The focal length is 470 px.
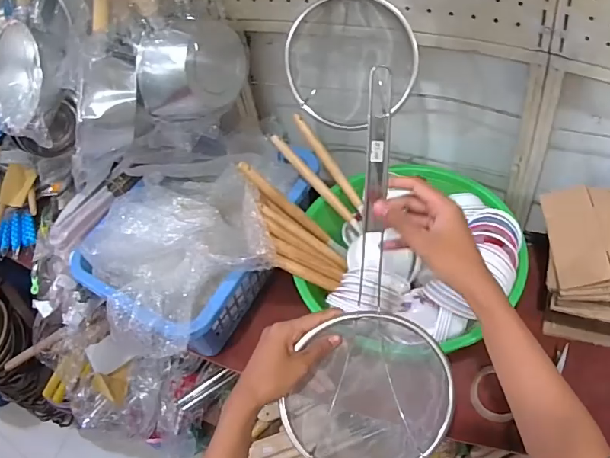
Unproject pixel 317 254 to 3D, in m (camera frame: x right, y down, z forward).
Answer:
(0.017, 0.036, 0.665)

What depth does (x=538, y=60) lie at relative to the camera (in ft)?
1.777

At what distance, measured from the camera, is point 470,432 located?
63.1 cm

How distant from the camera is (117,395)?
1042mm

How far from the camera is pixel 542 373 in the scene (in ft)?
1.214

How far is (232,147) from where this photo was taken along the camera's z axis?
2.763 feet

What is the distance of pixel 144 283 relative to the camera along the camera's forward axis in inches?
26.24

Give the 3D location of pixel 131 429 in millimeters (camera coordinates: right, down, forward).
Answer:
(-462, 519, 1086)

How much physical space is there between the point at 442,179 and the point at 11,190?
963 millimetres

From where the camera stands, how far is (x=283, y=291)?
817 millimetres

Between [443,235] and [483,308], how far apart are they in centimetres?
8.0

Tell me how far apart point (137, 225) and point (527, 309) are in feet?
2.125

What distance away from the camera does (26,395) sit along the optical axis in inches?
48.46

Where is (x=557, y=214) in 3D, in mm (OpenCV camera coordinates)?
(360, -20, 604)

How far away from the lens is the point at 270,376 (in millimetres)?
467
